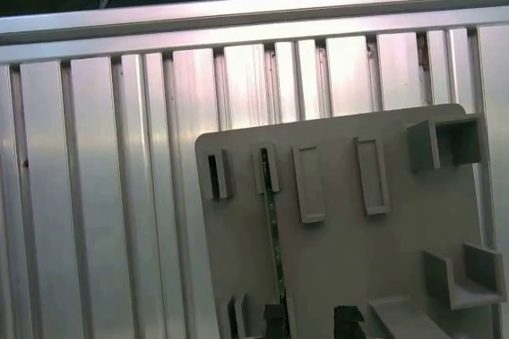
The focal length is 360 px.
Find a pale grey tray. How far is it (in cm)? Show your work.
Position in the image: (358, 257)
Opposite edges: (211, 268), (479, 234)
Apparent span = √((479 - 211)² + (268 - 234)²) = 270 px
True span ≈ 20.5 cm
Distance = focal length · true span / apparent span = 360 · 20.5 / 270 = 27.3 cm
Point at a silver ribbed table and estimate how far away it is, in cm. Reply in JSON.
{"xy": [90, 212], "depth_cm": 27.4}
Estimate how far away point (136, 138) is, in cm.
27.5
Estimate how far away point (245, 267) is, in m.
0.268
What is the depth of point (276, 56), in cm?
27.5
